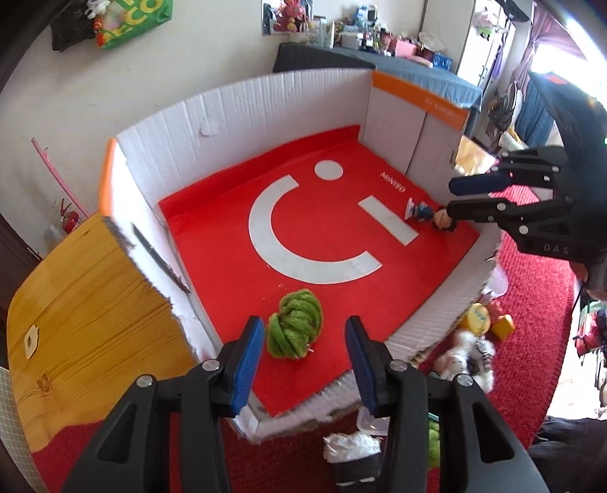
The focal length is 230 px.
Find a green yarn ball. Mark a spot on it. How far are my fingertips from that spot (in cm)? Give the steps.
Where the fingertips would meet: pixel (304, 324), depth: about 13.1 cm
Green yarn ball: pixel (291, 329), depth: about 12.9 cm
Forward = object depth - fingertip depth = 12.9 - 13.1 = -0.2 cm
Right of the fingertips: about -0.7 cm
Down from the fingertips: about 0.3 cm
Distance = sqrt(forward^2 + right^2 + down^2) = sqrt((-0.2)^2 + (-0.7)^2 + 0.3^2) = 0.8 cm
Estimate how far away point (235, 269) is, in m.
0.18
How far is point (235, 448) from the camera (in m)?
0.12
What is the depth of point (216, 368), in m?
0.07
